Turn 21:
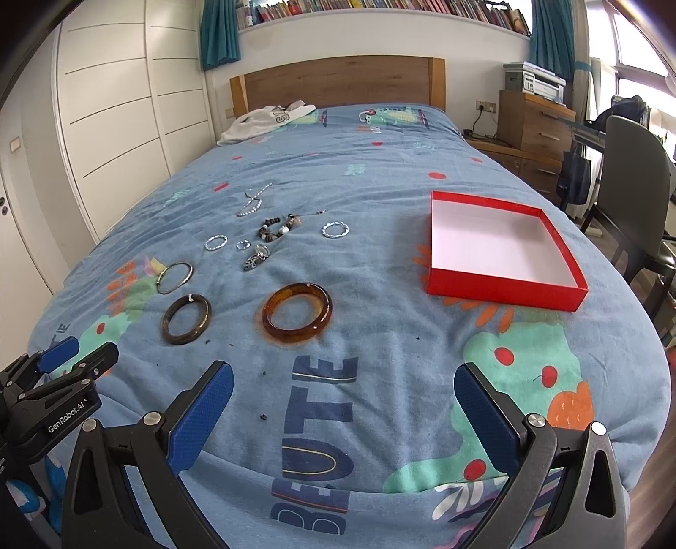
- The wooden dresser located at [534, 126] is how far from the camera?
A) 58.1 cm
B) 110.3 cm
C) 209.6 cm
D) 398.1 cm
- B
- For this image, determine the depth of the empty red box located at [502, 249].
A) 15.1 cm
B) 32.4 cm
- B
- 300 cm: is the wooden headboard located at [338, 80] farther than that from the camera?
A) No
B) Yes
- A
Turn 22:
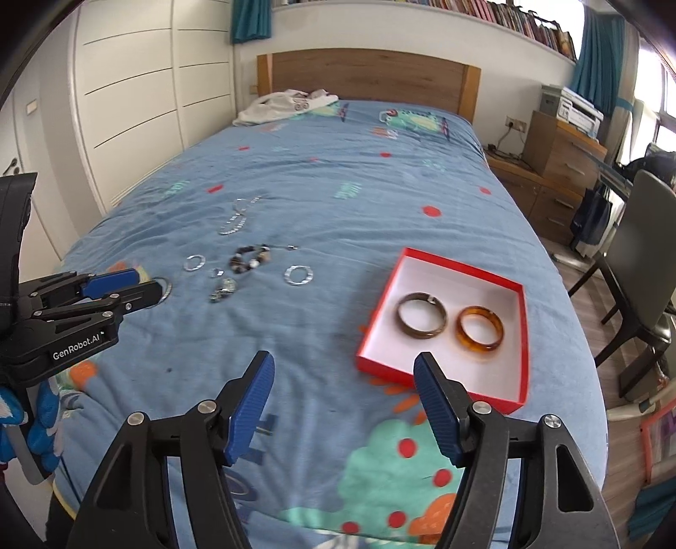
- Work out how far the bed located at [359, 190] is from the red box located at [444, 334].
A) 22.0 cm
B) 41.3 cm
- B
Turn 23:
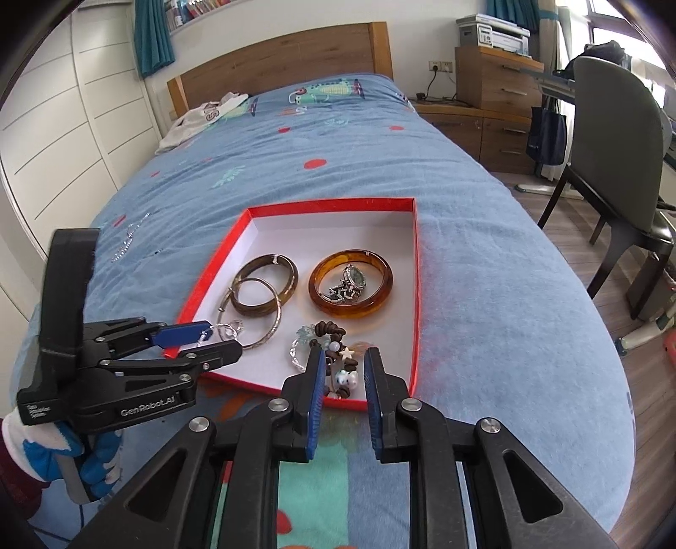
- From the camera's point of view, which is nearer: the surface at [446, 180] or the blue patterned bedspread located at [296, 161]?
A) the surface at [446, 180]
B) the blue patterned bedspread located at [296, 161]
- A
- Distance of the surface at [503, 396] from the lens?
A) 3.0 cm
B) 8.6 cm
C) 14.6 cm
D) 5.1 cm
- C
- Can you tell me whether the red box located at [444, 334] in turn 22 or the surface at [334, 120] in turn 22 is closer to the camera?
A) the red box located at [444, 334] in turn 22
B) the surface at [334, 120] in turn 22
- A
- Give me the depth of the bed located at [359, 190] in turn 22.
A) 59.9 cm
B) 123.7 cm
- A
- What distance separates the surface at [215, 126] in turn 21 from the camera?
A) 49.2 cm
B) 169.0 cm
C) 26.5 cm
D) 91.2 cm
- B
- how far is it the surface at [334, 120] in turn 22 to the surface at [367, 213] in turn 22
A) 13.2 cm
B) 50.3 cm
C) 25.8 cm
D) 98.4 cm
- D
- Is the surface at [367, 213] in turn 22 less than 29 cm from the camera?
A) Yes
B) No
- B
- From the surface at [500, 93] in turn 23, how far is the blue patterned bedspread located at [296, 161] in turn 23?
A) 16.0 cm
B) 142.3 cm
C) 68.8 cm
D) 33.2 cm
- B
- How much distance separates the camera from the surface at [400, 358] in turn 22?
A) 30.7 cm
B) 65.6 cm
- A
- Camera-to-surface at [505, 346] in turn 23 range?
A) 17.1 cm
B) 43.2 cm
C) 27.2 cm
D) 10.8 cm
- A
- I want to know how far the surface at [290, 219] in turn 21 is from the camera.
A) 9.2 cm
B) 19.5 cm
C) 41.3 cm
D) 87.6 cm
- C
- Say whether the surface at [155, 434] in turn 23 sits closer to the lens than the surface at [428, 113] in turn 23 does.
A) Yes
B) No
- A
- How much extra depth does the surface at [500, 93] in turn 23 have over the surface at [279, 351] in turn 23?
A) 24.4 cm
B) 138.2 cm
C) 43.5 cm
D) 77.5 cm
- D
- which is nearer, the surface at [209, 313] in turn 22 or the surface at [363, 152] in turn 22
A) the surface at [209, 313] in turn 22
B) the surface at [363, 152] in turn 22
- A
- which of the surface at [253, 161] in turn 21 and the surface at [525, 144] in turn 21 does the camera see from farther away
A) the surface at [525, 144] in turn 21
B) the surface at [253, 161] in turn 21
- A
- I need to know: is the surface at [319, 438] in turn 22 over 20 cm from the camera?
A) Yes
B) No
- A
